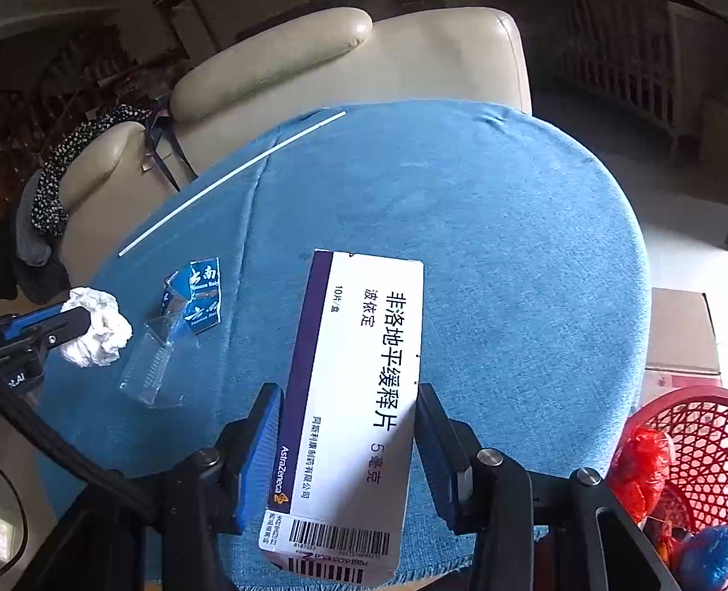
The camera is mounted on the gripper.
Now determine: the surface at column 95, row 341 or the surface at column 311, row 187, which is farther from the camera? -> surface at column 311, row 187
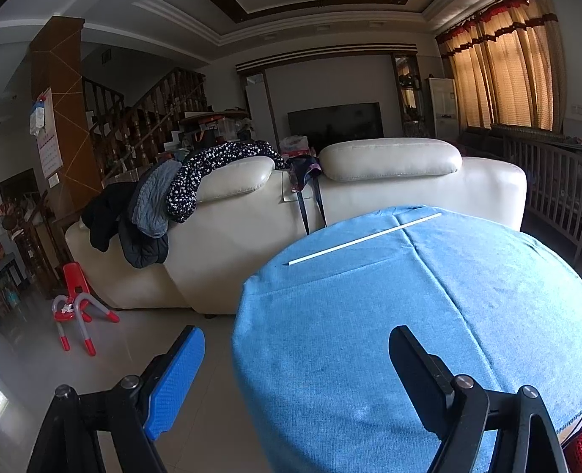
Now determine: the surface at column 418, row 383 or the surface at column 419, row 434, which is farther from the camera? -> surface at column 419, row 434
